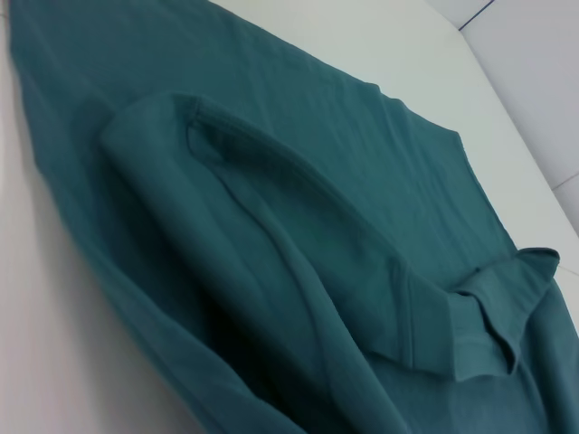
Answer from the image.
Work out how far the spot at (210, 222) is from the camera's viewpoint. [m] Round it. Estimated at 0.26 m.
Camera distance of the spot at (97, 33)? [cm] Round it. Roughly 31 cm.
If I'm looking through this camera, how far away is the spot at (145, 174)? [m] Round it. It's about 0.26 m away.
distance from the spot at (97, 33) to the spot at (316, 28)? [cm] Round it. They're about 30 cm apart.
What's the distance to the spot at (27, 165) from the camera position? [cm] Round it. Looks like 24 cm.
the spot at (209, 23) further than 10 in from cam yes
